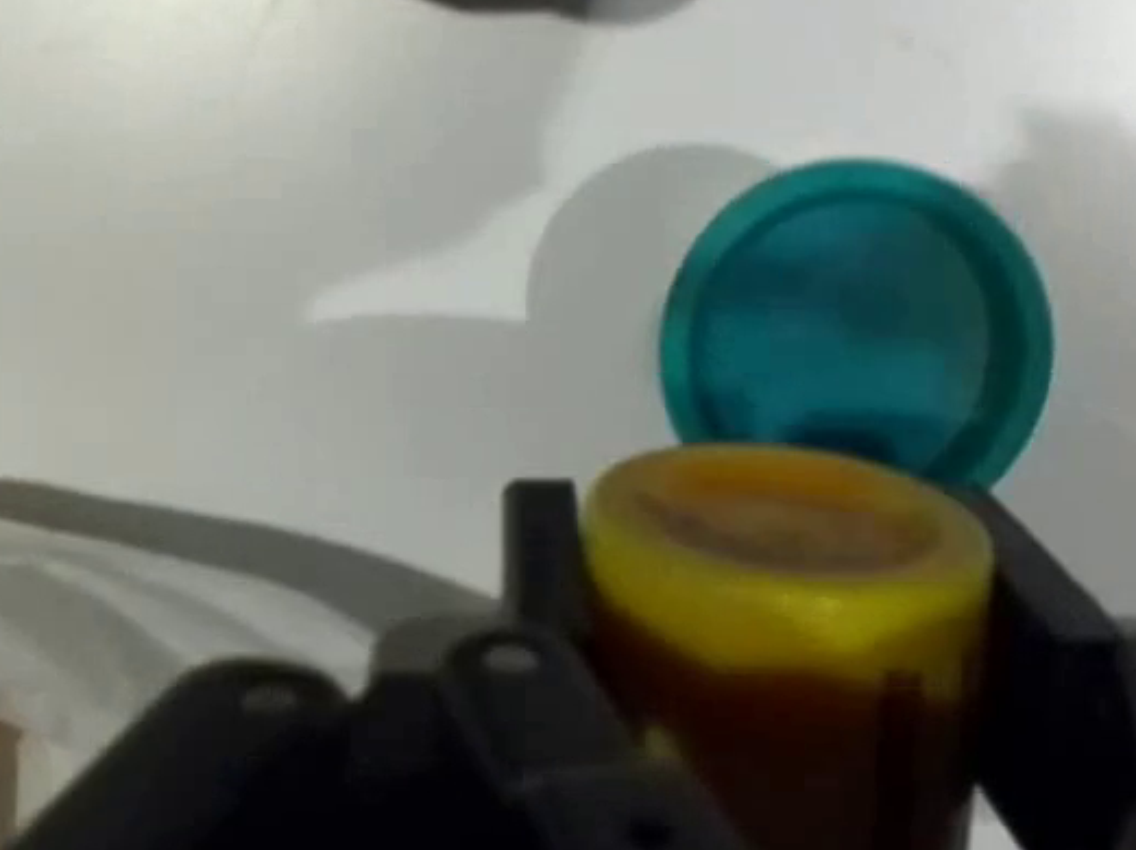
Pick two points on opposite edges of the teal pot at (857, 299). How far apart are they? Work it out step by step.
Real size ~ 4.9 cm
Edges: (673, 283), (1054, 346)
Size in the image = sqrt((1054 - 673)**2 + (346 - 283)**2) = 386 px
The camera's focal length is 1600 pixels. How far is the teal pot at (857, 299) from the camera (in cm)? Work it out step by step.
Depth = focal length * real size / size in the image = 1600 * 4.9 / 386 = 20.3 cm
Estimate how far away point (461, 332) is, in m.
0.273
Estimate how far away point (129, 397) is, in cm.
28.4
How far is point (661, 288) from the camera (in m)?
0.267
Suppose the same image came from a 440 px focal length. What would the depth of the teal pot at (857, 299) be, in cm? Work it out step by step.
Depth = focal length * real size / size in the image = 440 * 4.9 / 386 = 5.6 cm
